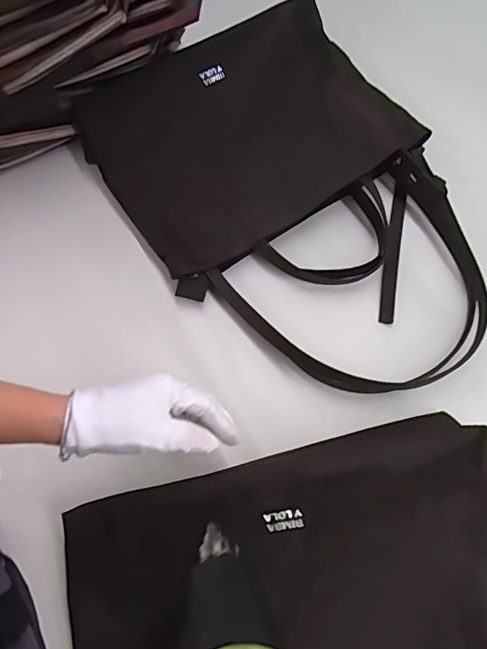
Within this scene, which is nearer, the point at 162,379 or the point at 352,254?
the point at 162,379

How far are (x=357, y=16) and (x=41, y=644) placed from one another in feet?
3.688

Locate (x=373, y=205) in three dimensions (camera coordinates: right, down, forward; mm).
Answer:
(168, -155, 575)

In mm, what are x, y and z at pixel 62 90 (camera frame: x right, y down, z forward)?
(-215, -278, 512)

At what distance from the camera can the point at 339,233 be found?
55.5 centimetres

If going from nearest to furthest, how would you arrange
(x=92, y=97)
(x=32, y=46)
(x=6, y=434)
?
(x=6, y=434), (x=32, y=46), (x=92, y=97)

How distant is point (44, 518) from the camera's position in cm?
44.5

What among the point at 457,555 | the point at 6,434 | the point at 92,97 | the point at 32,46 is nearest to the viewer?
the point at 6,434

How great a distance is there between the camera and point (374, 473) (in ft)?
1.264

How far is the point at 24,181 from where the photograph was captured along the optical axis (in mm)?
586

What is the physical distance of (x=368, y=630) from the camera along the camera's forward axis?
1.244ft

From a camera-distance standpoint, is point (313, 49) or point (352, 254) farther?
point (313, 49)

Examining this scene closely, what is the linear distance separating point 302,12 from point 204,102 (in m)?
0.181

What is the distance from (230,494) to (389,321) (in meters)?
0.262

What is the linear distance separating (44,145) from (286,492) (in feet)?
1.718

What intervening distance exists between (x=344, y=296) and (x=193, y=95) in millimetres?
340

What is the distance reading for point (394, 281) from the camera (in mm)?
526

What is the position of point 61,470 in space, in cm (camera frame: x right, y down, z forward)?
(-18.3, 14.6, 45.0)

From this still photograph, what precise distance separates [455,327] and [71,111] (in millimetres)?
531

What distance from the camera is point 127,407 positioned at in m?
0.352

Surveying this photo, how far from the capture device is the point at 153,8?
0.515 m

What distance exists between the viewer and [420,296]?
1.691 ft
